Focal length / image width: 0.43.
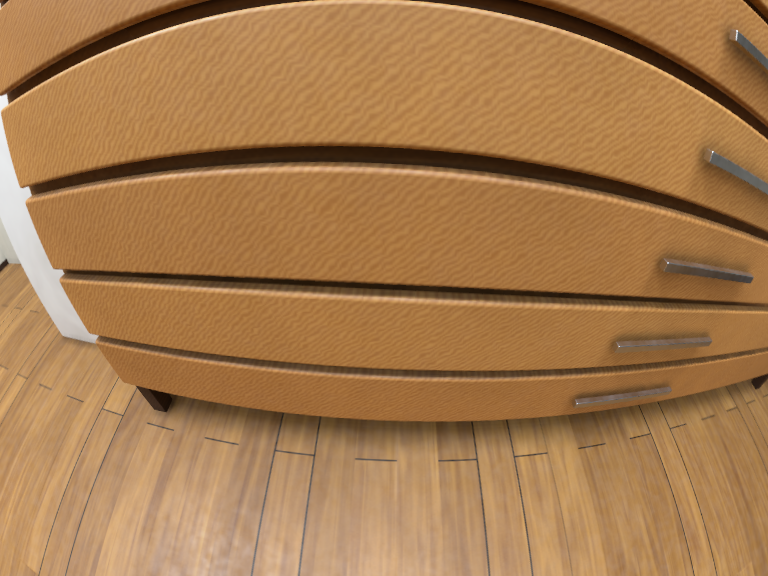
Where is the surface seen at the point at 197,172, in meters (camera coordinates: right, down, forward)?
(-0.301, -0.187, 0.460)

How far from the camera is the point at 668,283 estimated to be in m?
0.565

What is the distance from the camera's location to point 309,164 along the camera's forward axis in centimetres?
46.7

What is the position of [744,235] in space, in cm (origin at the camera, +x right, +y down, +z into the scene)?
(89.1, -13.0, 46.9)

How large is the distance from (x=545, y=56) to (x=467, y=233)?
0.988 feet

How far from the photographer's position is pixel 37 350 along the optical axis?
45.49 inches

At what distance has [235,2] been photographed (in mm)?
320

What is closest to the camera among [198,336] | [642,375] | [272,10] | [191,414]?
[272,10]

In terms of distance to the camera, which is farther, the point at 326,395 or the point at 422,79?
the point at 326,395

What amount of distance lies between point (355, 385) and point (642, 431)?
1.272 meters

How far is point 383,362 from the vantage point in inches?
28.49

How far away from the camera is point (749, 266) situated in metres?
0.516

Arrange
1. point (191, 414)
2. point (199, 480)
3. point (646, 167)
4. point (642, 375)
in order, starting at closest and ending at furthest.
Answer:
point (646, 167), point (642, 375), point (199, 480), point (191, 414)

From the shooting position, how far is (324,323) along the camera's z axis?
65.3cm

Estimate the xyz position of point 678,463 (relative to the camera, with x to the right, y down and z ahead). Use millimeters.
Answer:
(1260, 751, 888)

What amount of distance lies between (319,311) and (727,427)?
6.734ft

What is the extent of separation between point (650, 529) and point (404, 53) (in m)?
1.553

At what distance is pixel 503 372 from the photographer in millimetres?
780

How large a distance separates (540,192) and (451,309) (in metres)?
0.271

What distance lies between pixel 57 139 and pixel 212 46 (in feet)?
1.336

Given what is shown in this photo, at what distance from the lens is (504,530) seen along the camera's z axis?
81.2cm

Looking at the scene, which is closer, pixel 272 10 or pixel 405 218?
pixel 272 10

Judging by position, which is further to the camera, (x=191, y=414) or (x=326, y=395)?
(x=191, y=414)
